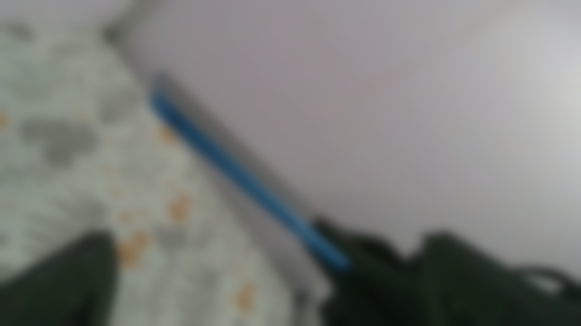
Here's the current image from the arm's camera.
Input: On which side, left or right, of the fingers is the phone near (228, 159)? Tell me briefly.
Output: Hmm, left.
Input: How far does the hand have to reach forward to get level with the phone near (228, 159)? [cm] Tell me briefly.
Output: About 7.9 cm along the axis.
